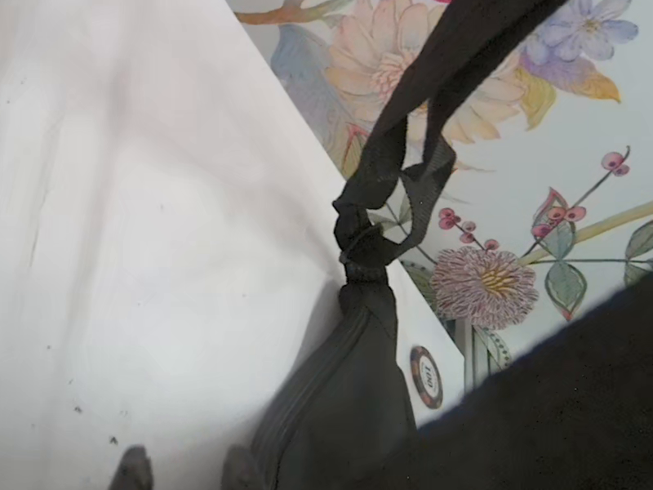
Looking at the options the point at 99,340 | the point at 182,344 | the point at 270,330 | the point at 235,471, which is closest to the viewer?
the point at 235,471

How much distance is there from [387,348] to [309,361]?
6.2 centimetres

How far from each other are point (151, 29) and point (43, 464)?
0.673ft

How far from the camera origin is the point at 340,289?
368 mm

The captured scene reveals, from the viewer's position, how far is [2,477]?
0.505 ft

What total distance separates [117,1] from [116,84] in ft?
0.167

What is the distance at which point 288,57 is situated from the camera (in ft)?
1.424

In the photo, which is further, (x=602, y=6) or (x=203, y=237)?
(x=602, y=6)

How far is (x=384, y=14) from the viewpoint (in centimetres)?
40.5

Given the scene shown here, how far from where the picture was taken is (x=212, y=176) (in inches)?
11.20

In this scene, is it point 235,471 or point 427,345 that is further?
point 427,345

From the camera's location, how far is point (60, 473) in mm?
171

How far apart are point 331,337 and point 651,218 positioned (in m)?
0.277

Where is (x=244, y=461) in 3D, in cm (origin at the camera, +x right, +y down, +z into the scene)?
(-1.7, 3.8, 11.0)

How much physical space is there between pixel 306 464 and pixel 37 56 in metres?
0.202

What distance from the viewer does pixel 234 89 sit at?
13.06 inches

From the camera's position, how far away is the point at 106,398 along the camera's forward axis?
7.58 inches

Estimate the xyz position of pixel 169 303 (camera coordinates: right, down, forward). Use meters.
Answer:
(-0.069, 0.024, 0.233)

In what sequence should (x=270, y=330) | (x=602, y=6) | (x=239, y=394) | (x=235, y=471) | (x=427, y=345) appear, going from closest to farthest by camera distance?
(x=235, y=471) < (x=239, y=394) < (x=270, y=330) < (x=602, y=6) < (x=427, y=345)

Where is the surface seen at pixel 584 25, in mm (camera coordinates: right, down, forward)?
(161, -136, 396)

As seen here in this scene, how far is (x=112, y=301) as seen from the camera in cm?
20.6

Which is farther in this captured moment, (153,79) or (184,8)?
(184,8)
